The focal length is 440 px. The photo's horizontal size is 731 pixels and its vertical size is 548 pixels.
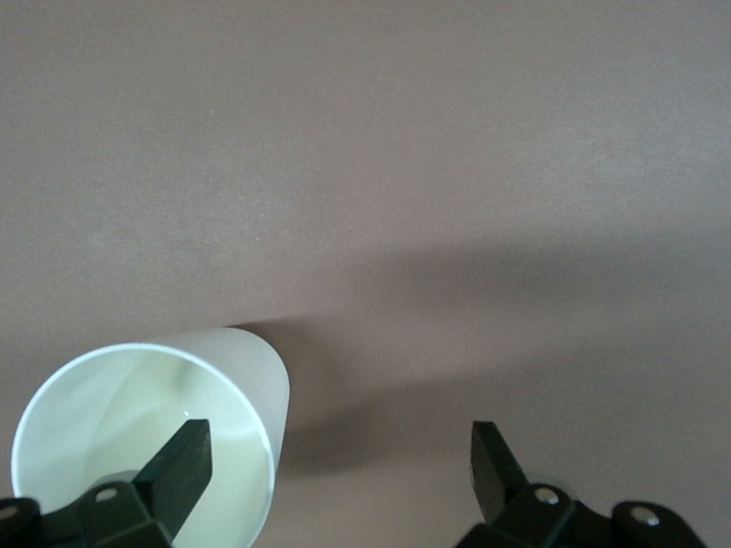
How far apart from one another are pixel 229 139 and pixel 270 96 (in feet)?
0.09

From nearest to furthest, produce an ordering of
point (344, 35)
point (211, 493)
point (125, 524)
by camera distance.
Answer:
point (125, 524)
point (211, 493)
point (344, 35)

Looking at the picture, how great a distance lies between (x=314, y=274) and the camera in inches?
8.17

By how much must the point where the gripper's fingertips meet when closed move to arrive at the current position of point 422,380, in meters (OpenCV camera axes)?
(0.035, -0.014, 0.046)

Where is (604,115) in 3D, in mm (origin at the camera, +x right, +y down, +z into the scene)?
(109, -75, 203)

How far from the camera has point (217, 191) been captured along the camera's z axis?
0.674ft

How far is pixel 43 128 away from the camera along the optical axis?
20.4cm

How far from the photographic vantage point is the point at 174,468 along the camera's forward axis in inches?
4.88

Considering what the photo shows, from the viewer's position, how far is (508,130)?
20.3 centimetres

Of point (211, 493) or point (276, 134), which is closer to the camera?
point (211, 493)

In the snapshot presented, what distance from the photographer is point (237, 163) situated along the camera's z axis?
204mm

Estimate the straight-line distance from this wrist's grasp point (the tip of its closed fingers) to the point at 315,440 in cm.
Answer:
5.3

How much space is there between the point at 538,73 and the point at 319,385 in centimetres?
17.7

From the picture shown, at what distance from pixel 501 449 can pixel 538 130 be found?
0.14 metres

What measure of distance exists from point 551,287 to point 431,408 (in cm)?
8.0

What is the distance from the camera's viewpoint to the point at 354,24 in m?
0.20

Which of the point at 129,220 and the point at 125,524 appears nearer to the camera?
the point at 125,524

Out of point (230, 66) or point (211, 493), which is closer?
point (211, 493)

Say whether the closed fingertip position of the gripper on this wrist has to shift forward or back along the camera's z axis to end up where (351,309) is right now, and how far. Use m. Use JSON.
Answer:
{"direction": "forward", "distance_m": 0.044}

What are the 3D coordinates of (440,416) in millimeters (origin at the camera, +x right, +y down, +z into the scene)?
(34, 66, 211)

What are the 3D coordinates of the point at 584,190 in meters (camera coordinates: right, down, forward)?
(0.100, -0.041, 0.205)

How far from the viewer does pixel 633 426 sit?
0.21 metres

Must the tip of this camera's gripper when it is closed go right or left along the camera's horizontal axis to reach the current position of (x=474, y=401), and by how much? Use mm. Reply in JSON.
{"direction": "right", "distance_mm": 61}

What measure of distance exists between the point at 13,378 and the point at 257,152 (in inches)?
6.31

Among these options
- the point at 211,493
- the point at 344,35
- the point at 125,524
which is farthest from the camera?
the point at 344,35

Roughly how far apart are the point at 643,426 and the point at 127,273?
25.7 centimetres

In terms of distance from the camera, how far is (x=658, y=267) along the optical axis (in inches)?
8.14
